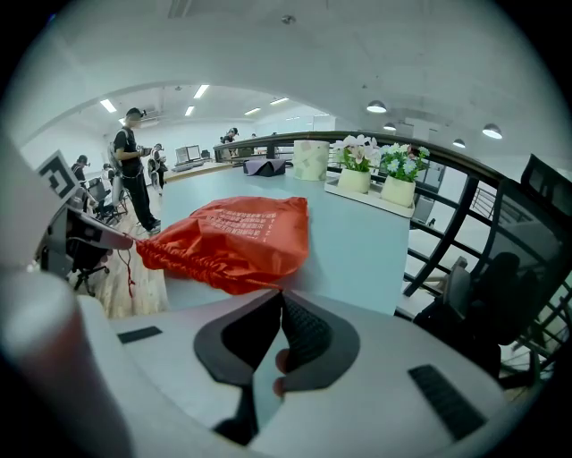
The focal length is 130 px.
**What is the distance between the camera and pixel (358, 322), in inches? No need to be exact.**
2

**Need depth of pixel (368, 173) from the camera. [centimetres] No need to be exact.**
40

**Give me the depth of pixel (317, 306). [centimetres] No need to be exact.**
8

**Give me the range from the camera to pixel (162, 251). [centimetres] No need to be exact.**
16

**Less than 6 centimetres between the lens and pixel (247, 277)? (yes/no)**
No

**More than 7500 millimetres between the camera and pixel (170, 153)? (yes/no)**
No

